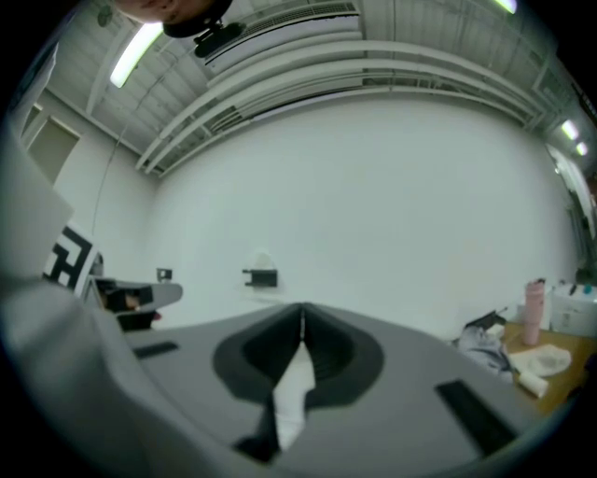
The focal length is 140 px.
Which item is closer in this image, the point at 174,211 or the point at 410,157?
the point at 410,157

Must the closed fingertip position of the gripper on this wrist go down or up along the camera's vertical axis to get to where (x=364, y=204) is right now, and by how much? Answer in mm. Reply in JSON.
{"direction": "up", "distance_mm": 211}

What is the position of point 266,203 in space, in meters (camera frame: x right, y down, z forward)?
(-0.232, -0.197, 0.863)

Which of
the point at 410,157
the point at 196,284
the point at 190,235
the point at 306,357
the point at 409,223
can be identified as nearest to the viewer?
the point at 306,357

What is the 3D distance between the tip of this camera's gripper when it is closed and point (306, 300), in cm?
61.2

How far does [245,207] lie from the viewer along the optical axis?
0.906m

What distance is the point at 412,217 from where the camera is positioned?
0.607 m

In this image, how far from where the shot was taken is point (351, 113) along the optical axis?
89.1 centimetres

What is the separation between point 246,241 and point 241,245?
48 mm

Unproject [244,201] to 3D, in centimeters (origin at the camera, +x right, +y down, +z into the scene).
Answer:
(-40.4, -23.6, 92.3)

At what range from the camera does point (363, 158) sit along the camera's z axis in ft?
2.501

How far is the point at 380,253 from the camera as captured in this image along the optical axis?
2.018 ft

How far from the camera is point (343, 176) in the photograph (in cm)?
76.6

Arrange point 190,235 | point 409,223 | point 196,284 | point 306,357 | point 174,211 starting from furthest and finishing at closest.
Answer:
1. point 174,211
2. point 190,235
3. point 196,284
4. point 409,223
5. point 306,357

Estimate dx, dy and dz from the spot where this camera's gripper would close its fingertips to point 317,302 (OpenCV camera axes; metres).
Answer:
(0.078, 0.270, 0.531)

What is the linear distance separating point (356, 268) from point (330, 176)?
534 millimetres

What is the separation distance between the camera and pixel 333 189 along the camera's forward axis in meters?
0.762

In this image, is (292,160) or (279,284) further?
(292,160)

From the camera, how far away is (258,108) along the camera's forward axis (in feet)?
3.511

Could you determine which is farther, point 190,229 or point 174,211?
point 174,211

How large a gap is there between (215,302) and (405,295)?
1101 millimetres

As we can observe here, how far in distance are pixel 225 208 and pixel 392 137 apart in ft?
4.238

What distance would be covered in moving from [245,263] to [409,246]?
2.932ft

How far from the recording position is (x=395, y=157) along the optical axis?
2.319ft

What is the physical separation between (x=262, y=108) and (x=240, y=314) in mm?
1755

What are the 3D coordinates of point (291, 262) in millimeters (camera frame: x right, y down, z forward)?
(-60, 146, 725)

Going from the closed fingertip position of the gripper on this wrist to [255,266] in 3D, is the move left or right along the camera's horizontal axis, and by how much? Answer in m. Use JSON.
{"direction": "left", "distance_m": 0.235}
